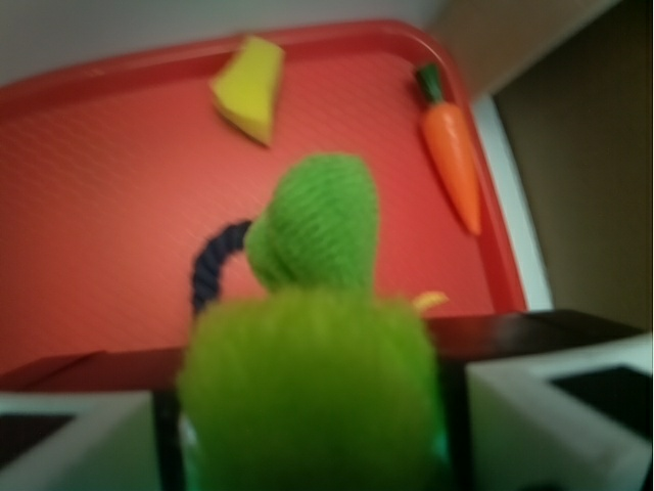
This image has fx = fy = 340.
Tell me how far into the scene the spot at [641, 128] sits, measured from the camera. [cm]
around 17.2 centimetres
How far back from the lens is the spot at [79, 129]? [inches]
around 8.1 inches
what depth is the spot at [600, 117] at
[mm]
around 195 millimetres
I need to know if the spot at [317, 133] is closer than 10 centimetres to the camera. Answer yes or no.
no
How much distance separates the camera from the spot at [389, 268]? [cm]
around 23.4 centimetres
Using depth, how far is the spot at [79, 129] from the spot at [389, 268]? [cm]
around 22.5 centimetres
